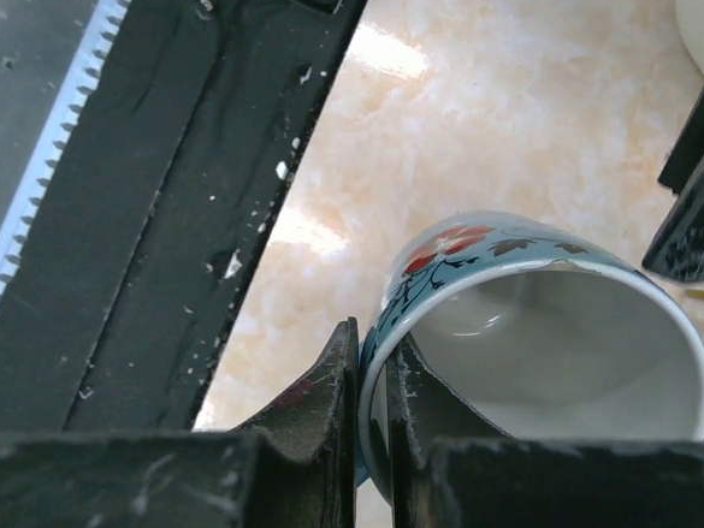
Need the farther of the spot at (42, 337) and the spot at (676, 345) from the camera.
Answer: The spot at (42, 337) is further.
Checking: how far is the spot at (105, 215) from my camera right now? Answer in mm.
Answer: About 295 mm.
the depth at the spot at (4, 40)? Answer in mm.
Answer: I'd estimate 289 mm.
